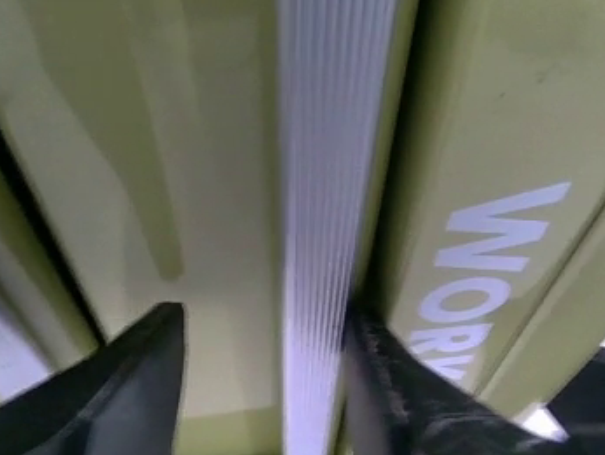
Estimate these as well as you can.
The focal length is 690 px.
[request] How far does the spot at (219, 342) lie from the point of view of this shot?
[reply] 152 millimetres.
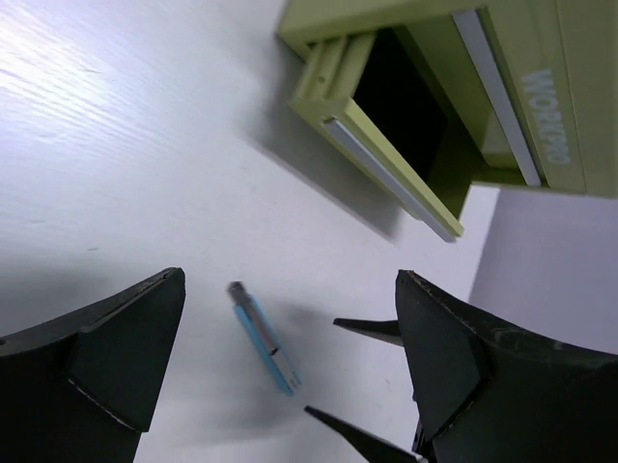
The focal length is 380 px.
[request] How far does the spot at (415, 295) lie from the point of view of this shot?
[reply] 122 millimetres.
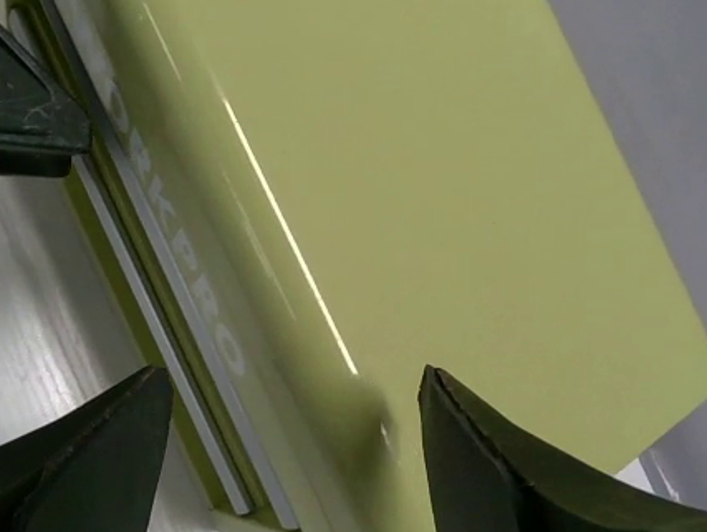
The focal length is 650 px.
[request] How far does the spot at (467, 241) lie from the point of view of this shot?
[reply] 190 millimetres.
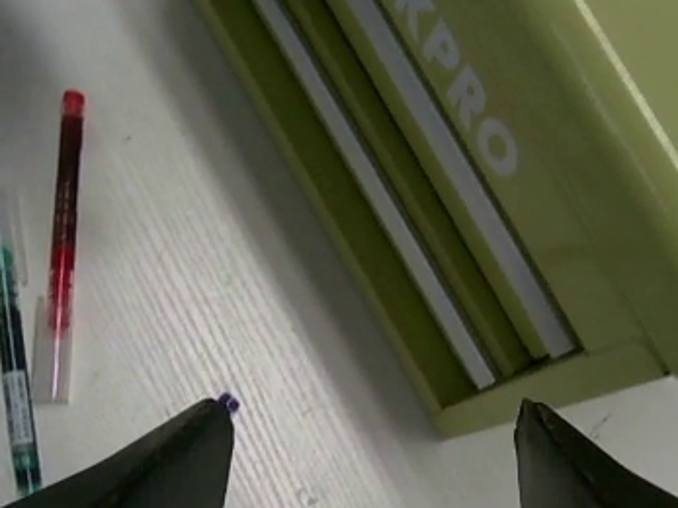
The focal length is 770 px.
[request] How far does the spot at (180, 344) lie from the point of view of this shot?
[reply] 347 millimetres.
